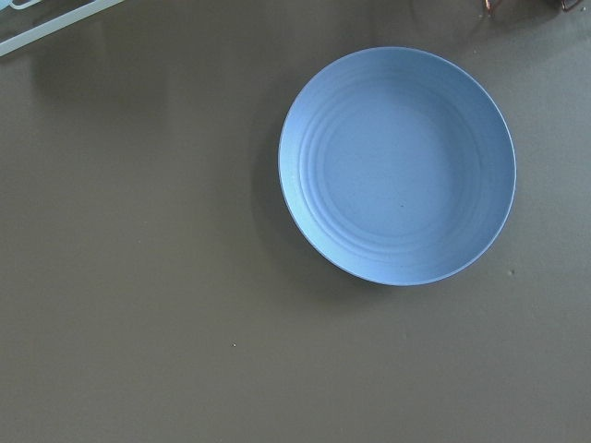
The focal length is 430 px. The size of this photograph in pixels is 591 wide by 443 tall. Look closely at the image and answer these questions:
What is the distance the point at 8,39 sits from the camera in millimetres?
392

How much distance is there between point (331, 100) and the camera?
0.411 m

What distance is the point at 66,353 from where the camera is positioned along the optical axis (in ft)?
1.221

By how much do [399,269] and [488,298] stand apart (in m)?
0.098

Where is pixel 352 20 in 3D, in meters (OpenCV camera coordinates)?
(0.057, -0.206, 0.434)

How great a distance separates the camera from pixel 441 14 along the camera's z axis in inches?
17.52

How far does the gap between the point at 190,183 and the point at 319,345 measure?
0.192 metres

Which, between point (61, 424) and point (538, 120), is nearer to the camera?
point (61, 424)

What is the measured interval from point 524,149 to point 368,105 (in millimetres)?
167

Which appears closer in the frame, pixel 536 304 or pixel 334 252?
pixel 334 252

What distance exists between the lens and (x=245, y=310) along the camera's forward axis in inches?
15.43

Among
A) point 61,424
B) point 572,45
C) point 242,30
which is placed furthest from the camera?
point 572,45

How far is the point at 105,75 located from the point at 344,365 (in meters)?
0.350

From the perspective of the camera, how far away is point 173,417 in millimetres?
376

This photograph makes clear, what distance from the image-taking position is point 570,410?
414mm

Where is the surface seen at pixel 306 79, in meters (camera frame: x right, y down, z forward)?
(0.010, -0.142, 0.422)

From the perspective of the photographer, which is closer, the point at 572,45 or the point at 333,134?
the point at 333,134

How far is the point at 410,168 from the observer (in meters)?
0.422

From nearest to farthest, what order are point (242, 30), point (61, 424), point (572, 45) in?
point (61, 424), point (242, 30), point (572, 45)

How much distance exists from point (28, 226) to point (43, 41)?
17.3 centimetres

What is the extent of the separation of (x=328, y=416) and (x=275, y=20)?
381 mm

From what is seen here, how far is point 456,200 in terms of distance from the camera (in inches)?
16.62

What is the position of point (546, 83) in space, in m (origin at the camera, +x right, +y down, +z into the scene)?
(0.262, -0.147, 0.448)
